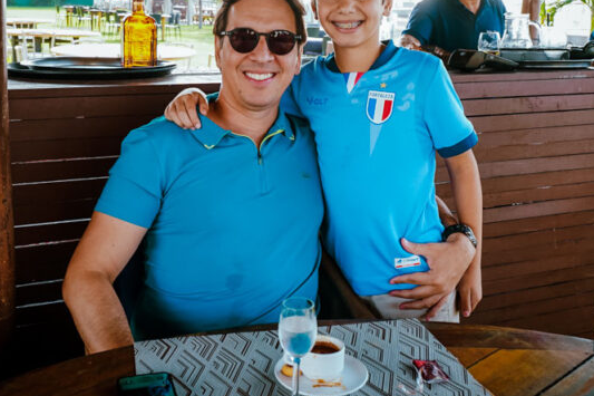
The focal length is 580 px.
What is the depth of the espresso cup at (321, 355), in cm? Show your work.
Edges: (325, 334), (325, 381)
Real size ~ 9.1 cm
Size in pixels = 381 - 334 = 47 px
Depth = focal length * real size / size in pixels = 580 * 9.1 / 47 = 112.3 cm
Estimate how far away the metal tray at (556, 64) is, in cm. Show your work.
Edges: (519, 65), (592, 63)
Real size ~ 35.4 cm
Size in pixels = sqrt((592 - 519)**2 + (65 - 63)**2) = 73 px
Depth = focal length * real size / size in pixels = 580 * 35.4 / 73 = 281.3 cm
